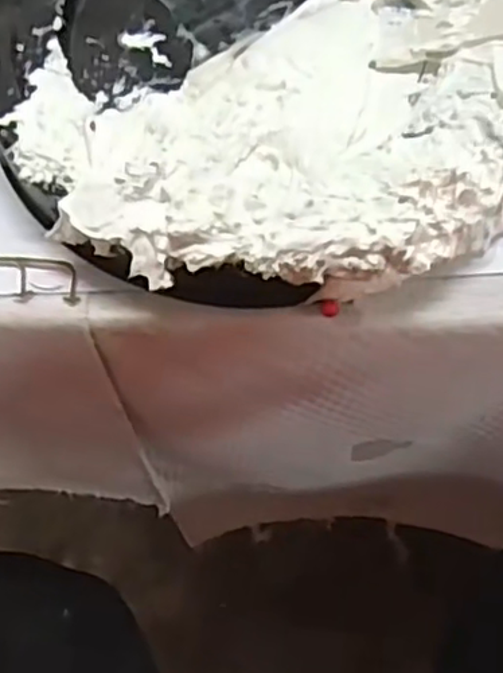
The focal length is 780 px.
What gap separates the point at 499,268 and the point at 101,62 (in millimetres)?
224

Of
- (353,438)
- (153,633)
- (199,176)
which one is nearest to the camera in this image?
(199,176)

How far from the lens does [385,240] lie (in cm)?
32.9

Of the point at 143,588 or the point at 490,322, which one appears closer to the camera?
the point at 490,322

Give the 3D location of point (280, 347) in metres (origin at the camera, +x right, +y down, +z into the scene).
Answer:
(0.014, 0.006, 0.384)

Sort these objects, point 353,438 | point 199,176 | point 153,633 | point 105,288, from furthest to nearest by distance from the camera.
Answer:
point 153,633, point 353,438, point 105,288, point 199,176

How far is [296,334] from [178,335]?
0.187 ft

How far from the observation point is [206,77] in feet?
1.265

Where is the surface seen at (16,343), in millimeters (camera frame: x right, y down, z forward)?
(-114, 4, 385)

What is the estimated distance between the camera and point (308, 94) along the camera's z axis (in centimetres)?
36.4

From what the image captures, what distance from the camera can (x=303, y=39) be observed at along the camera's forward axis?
37.9 centimetres

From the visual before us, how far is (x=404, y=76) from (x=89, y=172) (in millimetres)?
162

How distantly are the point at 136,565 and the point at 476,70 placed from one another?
835mm

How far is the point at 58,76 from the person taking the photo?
0.378 metres

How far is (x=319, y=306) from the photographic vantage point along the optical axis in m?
0.362

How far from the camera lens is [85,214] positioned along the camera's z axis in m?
0.342

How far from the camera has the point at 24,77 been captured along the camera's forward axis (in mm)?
377

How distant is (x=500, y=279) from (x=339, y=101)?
114 mm

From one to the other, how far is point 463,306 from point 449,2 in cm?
15.6

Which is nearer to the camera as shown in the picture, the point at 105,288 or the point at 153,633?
the point at 105,288

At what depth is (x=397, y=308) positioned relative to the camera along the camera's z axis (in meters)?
0.363

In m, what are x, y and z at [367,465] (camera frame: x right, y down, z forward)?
(0.086, 0.094, 0.575)

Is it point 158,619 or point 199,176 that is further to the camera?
point 158,619
